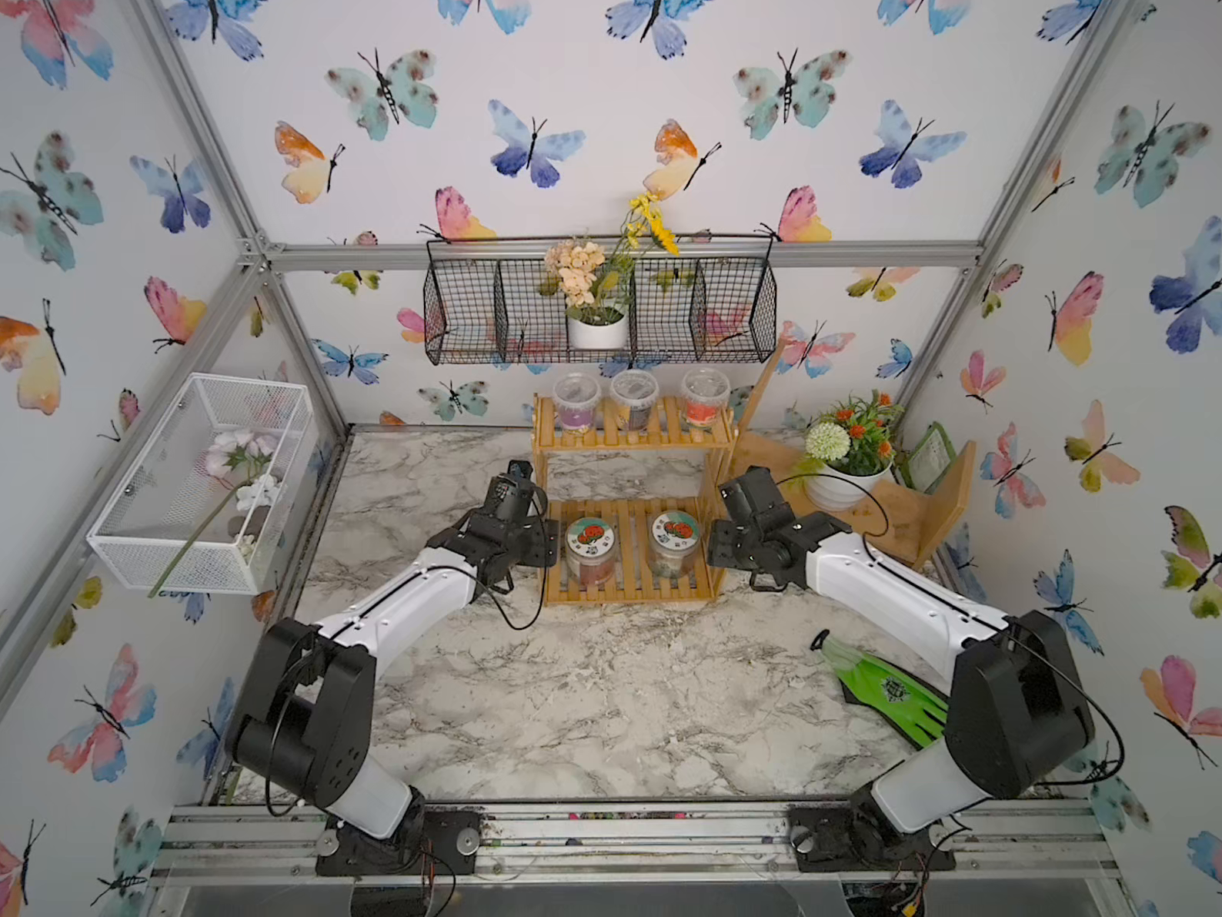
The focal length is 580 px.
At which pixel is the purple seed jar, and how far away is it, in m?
(575, 395), 0.805 m
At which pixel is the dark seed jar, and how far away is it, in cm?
(636, 389), 81.6 cm
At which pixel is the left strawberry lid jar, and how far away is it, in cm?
(589, 542), 92.5 cm
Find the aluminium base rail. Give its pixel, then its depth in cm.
(1056, 854), 74.7 cm
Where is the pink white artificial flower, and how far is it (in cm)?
(234, 456), 75.6 cm
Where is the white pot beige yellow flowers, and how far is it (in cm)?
(593, 278), 83.8 cm
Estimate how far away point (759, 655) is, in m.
0.923
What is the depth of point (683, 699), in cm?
87.9
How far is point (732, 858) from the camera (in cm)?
74.5
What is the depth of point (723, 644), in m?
0.935
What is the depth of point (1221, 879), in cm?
61.2
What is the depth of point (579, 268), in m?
0.833
